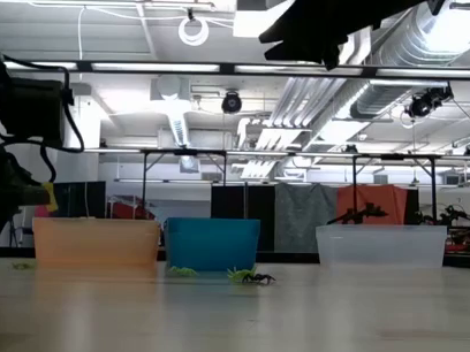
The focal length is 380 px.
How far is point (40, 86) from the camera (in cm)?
44.4
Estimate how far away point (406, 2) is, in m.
0.447
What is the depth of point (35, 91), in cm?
43.0
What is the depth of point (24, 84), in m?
0.439
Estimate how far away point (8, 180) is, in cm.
45.5
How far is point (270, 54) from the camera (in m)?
0.521
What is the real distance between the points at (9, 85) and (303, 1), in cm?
35.6
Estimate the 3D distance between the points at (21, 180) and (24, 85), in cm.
11.9
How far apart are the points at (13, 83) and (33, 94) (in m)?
0.035
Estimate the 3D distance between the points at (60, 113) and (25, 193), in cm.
10.5
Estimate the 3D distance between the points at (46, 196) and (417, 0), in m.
0.493
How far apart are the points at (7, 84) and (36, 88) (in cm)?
3.1
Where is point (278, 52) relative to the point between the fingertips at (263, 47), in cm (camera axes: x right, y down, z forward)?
2.3, 0.0, 1.5
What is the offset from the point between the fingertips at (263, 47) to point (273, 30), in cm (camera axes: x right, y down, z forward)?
0.8, -0.8, -3.3
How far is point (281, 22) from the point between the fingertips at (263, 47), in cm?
4.5
